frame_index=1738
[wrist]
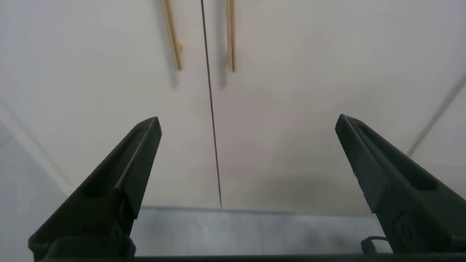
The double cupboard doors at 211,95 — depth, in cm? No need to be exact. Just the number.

37

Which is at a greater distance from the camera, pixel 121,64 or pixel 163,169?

pixel 163,169

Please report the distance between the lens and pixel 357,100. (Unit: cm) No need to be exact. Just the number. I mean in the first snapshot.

37

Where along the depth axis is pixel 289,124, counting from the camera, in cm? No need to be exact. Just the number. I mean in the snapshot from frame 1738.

41

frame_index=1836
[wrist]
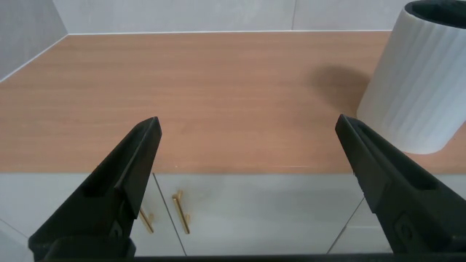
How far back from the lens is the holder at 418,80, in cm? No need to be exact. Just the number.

30

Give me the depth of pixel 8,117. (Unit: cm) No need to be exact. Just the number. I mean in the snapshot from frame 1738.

41

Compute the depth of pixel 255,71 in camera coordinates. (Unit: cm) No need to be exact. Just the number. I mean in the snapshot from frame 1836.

58

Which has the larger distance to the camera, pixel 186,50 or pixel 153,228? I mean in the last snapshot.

pixel 186,50

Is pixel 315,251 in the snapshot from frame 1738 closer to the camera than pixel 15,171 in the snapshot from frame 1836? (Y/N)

N

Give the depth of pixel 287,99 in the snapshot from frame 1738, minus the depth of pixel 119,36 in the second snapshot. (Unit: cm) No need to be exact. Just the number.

-39

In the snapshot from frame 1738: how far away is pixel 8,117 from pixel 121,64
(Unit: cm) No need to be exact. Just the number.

26

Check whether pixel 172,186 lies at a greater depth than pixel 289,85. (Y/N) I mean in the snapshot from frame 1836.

N

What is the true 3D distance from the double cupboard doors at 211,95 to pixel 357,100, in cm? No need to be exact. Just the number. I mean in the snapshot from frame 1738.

24

